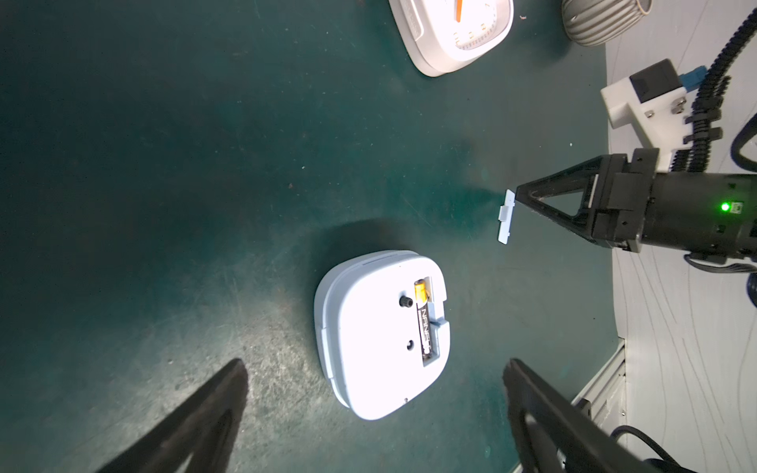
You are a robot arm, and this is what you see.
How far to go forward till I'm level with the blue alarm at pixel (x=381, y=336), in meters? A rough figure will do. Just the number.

0.05

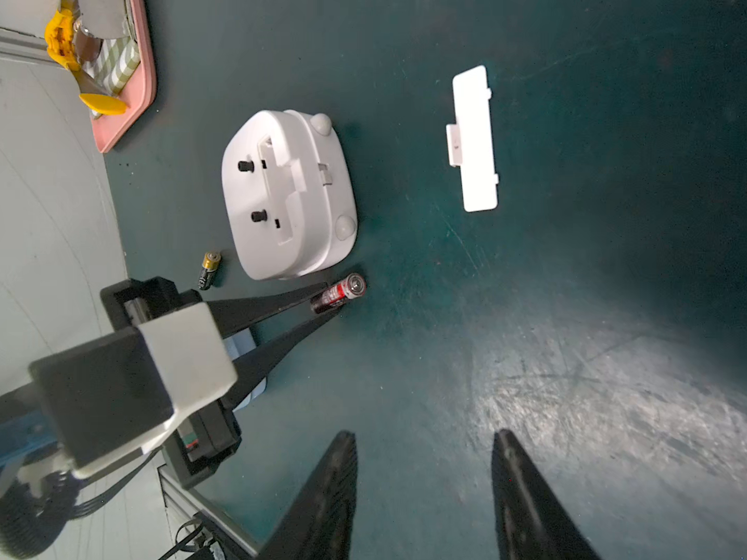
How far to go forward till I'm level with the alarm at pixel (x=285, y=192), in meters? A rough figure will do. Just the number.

0.12

